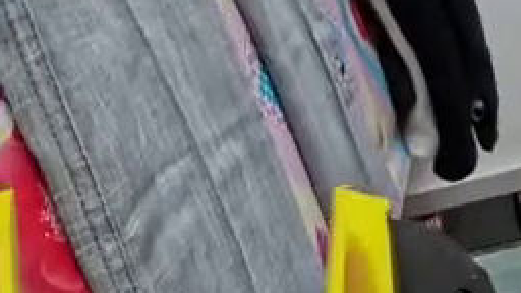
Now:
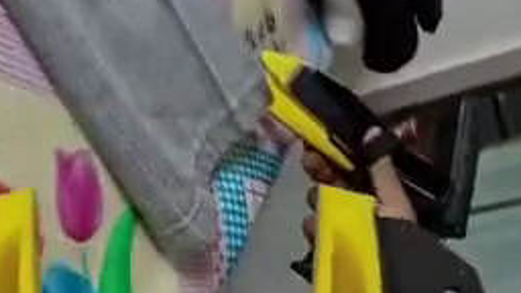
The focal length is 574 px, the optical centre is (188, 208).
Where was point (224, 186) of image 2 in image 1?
hidden
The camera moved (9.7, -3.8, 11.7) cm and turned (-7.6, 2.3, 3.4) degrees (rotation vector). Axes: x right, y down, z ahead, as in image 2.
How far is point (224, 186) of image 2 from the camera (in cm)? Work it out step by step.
Match in image 1: hidden, so can't triangulate
Estimated depth ~ 38.5 cm
